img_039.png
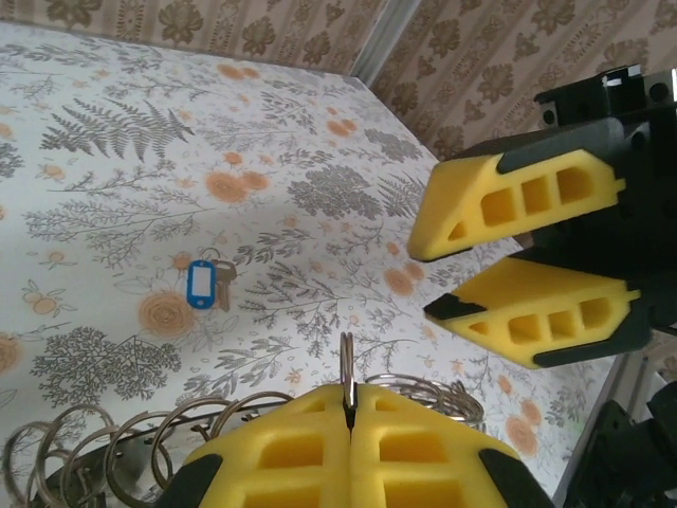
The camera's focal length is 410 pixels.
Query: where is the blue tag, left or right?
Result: left
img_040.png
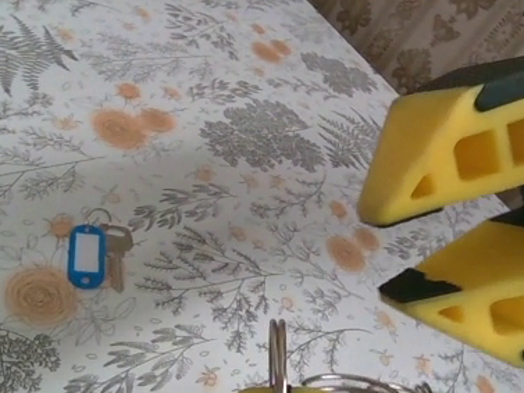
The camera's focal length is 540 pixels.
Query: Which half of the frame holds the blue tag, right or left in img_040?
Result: left
